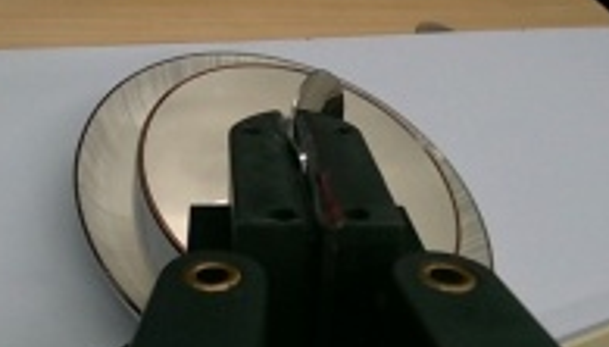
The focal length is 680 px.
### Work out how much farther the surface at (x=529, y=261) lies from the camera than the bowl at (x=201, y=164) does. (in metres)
About 0.123 metres.

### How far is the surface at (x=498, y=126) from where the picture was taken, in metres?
About 0.433 metres.

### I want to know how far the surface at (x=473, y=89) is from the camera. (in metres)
About 0.453 metres.

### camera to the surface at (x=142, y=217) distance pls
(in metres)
About 0.211 metres.

